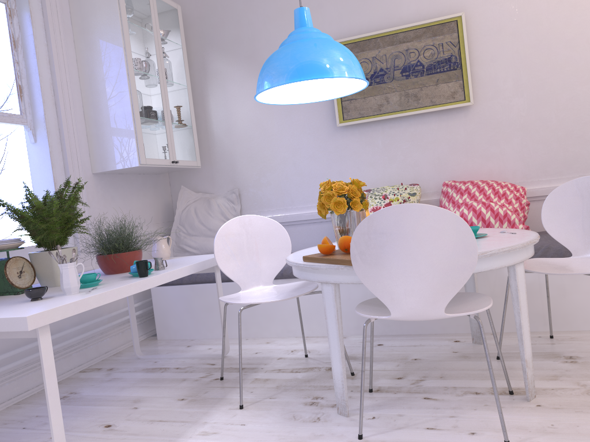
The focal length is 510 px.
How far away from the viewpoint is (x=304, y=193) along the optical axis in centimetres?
402

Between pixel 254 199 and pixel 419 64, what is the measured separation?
1.62 metres

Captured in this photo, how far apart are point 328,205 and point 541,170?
196 cm

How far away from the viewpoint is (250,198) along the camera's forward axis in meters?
4.18

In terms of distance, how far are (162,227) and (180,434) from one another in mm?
2386

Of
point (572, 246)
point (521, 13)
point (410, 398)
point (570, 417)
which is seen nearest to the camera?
point (570, 417)

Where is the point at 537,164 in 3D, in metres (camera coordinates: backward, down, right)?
(-3.46, -0.38, 1.65)

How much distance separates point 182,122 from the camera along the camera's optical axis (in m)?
3.94

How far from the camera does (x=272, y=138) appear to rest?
4073 mm

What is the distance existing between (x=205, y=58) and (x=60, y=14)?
117 cm

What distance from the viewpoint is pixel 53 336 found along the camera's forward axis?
9.81 feet

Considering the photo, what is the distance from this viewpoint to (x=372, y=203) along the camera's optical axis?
11.5ft

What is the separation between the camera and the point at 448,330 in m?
3.02

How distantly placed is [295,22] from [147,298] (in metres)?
2.44

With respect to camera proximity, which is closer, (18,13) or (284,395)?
(284,395)

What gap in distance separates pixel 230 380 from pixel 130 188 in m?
1.88

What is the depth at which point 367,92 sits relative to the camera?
373 cm

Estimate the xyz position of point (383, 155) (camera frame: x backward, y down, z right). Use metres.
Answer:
(-3.80, -0.49, 0.66)

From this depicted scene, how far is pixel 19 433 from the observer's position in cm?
230

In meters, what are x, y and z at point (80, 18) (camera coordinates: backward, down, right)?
(-3.44, -1.37, -1.45)

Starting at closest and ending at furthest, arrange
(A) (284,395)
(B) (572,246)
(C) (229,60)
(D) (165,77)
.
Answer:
(A) (284,395) → (B) (572,246) → (D) (165,77) → (C) (229,60)

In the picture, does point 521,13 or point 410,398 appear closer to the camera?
point 410,398
